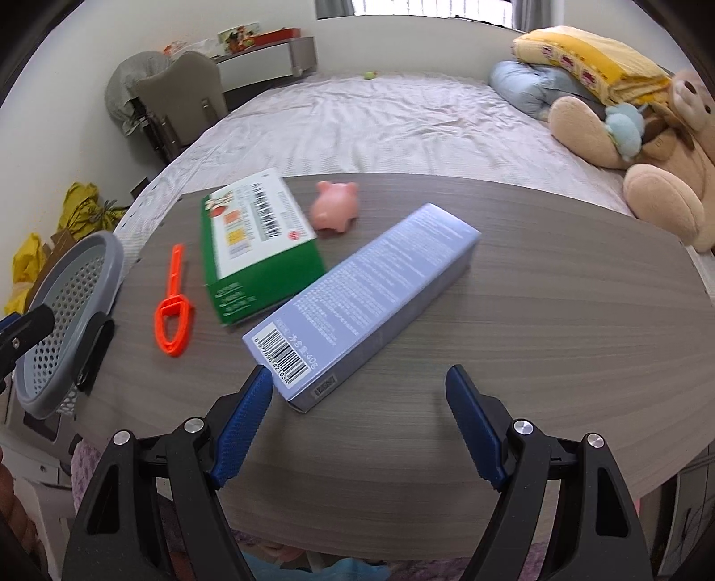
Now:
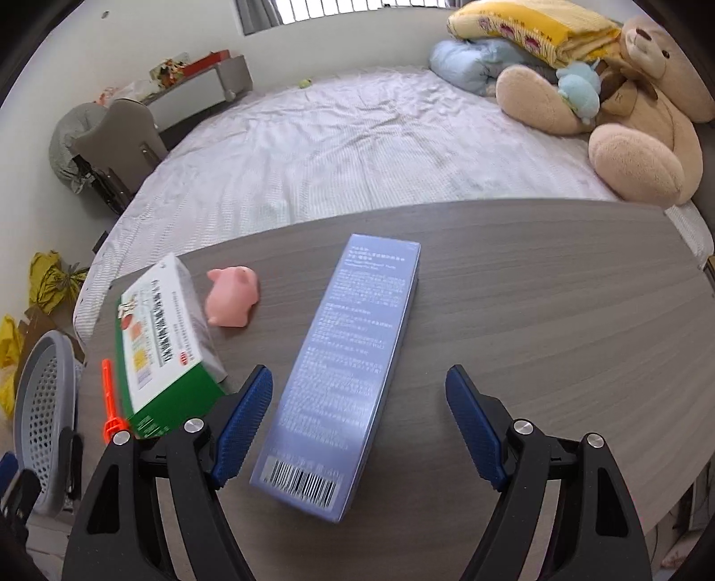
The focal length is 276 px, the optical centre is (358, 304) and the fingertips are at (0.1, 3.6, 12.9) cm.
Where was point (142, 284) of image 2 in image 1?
[237, 186]
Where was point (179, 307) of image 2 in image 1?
[287, 201]
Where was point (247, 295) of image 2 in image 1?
[354, 206]
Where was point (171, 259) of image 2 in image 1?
[273, 172]
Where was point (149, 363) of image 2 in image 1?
[247, 239]
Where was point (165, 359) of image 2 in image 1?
[271, 235]
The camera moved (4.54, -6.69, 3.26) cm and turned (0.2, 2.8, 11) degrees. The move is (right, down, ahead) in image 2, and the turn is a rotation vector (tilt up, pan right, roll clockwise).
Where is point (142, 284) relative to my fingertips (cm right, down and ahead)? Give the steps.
Same point in image 1: (237, 186)
Lens distortion: too large to triangulate
Depth by eye ≈ 18.1 cm
Right of the camera ≈ -18.5 cm
Down from the camera ≈ -1.7 cm
From the fingertips = (right, down, depth) - fingertips = (-18.5, -1.7, 18.1) - (0.1, 3.6, 12.9) = (-18.6, -5.3, 5.2) cm
Would closing now pinch that exact spot? no
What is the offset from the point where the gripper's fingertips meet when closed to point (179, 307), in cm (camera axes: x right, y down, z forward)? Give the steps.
Same point in image 1: (287, 201)
Lens distortion: too large to triangulate
Depth by eye ≈ 16.0 cm
Right of the camera ≈ -12.3 cm
Down from the camera ≈ 0.2 cm
From the fingertips = (right, down, depth) - fingertips = (-12.3, 0.2, 16.0) - (0.1, 3.6, 12.9) = (-12.4, -3.4, 3.1) cm
Would closing now pinch that exact spot? no
